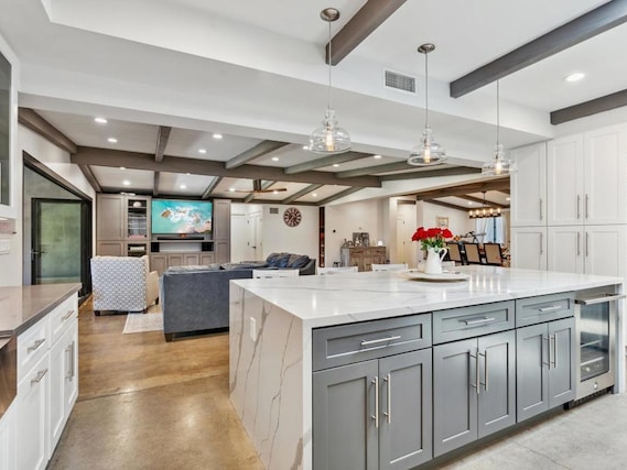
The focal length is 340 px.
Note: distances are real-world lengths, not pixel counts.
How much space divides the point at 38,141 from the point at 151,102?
227 centimetres

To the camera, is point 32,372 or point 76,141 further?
point 76,141

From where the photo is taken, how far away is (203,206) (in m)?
9.86

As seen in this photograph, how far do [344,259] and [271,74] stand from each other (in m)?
8.80

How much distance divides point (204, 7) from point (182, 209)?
8025 mm

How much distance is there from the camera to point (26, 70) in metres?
2.26

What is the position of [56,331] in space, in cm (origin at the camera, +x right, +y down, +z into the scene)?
(-144, 54, 189)

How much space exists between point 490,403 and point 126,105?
10.5 ft

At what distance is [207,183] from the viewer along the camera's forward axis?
27.0 ft

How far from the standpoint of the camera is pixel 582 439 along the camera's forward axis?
214 cm

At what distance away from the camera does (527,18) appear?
2334 millimetres

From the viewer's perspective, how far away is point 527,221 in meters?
4.44

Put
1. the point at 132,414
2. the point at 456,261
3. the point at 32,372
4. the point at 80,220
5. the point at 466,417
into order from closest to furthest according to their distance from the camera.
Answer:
the point at 32,372 < the point at 466,417 < the point at 132,414 < the point at 80,220 < the point at 456,261

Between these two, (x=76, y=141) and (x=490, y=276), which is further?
(x=76, y=141)

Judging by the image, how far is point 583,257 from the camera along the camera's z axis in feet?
12.7

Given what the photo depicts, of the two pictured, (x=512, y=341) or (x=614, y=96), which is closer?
(x=512, y=341)

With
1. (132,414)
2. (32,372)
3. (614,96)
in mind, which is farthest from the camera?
(614,96)

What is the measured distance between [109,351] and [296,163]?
4.24 meters

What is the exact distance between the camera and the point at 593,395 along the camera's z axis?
106 inches

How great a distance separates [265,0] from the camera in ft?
6.90

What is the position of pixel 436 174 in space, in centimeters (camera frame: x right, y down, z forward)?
(237, -117, 662)

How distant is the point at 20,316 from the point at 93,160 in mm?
4572

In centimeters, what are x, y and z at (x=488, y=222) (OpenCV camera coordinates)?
(696, -49, 1376)
